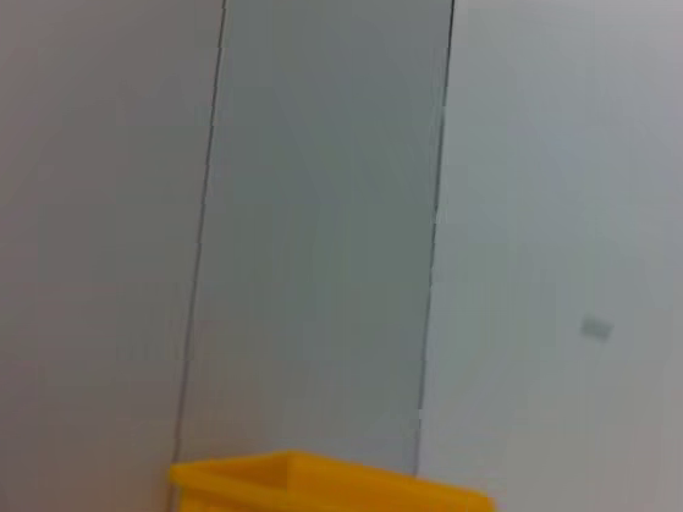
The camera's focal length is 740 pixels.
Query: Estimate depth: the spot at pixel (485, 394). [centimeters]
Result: It's about 87 centimeters away.
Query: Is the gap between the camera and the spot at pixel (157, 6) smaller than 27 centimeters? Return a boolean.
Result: False
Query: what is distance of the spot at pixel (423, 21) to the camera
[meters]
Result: That's 0.89 meters.
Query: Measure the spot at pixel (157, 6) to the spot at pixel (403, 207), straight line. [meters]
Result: They're about 0.40 meters apart.
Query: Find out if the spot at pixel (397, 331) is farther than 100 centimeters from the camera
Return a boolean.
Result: False
